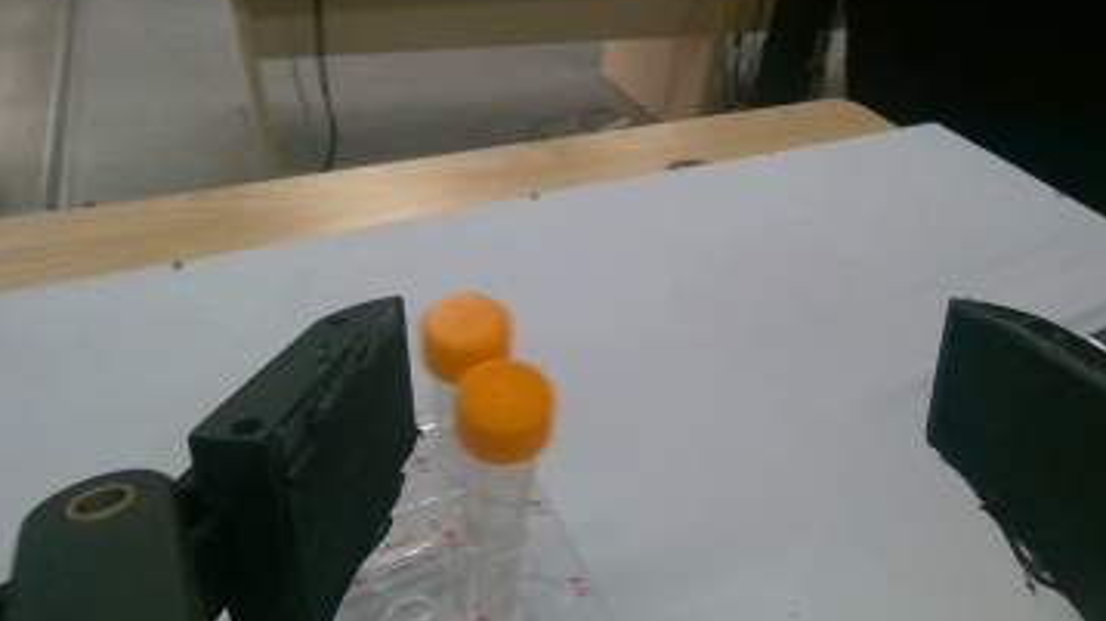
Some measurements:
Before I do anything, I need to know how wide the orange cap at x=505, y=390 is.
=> I'd say 1.9 centimeters.
